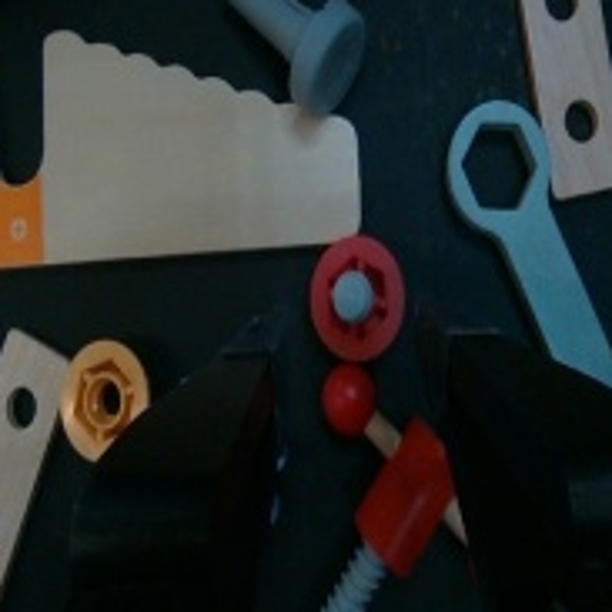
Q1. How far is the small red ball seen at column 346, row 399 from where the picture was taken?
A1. 18.2 centimetres

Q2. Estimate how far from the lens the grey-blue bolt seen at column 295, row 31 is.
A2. 17.6 centimetres

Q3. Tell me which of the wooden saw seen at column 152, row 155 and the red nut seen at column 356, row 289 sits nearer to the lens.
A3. the red nut

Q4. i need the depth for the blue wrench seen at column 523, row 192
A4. 18.8 centimetres

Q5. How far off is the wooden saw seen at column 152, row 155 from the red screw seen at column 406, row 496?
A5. 13.1 centimetres

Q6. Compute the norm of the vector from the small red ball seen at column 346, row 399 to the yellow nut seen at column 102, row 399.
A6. 9.2 centimetres

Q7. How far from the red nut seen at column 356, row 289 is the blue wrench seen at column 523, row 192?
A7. 7.5 centimetres

